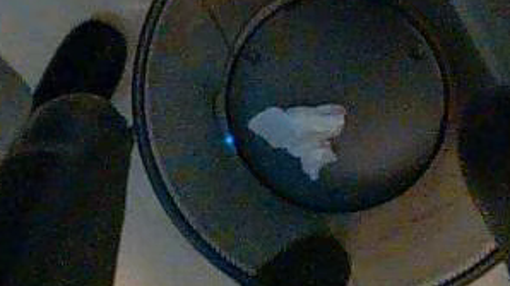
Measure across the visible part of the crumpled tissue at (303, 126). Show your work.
True span ≈ 5.4 cm
Edges: (283, 151), (321, 105)
Span in the image = √((321 - 283)² + (151 - 105)²) = 60 px
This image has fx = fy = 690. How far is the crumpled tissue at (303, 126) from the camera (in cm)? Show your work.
Depth = focal length × true span / span in the image = 690 × 5.4 / 60 = 62.1 cm
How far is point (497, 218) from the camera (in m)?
0.095
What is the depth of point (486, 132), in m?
0.095
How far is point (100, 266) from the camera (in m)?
0.084
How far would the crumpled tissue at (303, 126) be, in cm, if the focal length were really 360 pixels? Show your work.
Depth = focal length × true span / span in the image = 360 × 5.4 / 60 = 32.4 cm
